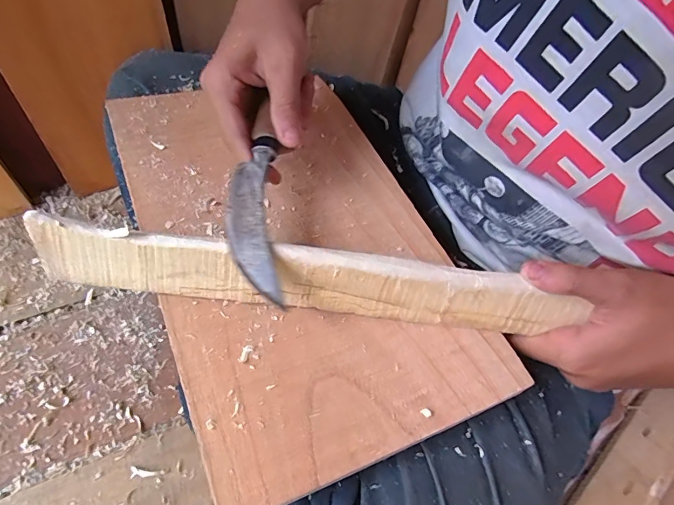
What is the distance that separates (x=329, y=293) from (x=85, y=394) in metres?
0.342

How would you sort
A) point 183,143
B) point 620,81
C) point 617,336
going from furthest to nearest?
point 183,143 > point 617,336 > point 620,81

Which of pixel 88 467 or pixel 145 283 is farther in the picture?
pixel 88 467

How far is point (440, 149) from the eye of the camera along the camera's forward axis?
357mm

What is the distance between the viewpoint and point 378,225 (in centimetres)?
33.1

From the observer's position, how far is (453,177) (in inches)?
14.12

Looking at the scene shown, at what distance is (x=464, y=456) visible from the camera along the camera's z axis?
0.873 feet

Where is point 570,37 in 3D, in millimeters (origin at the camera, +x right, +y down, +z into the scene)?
(123, -114, 245)

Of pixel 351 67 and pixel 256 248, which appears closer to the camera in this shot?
pixel 256 248

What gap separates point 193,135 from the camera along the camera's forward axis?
1.125 ft

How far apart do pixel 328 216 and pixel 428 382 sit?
13.8cm

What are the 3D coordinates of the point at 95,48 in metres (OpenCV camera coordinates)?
(-0.254, -0.214, 0.433)

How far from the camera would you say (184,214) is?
0.295 m

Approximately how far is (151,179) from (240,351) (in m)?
0.151

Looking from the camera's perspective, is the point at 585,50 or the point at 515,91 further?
the point at 515,91

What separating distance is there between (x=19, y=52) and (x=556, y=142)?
18.17 inches

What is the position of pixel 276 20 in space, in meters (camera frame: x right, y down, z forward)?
(-0.040, -0.148, 0.276)

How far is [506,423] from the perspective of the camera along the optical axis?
0.944ft

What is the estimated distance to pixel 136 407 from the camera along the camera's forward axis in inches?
17.16

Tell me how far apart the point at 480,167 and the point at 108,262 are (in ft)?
0.872

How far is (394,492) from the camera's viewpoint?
0.240m

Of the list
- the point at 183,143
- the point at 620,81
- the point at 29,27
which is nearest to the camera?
the point at 620,81

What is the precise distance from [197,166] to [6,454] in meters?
0.360
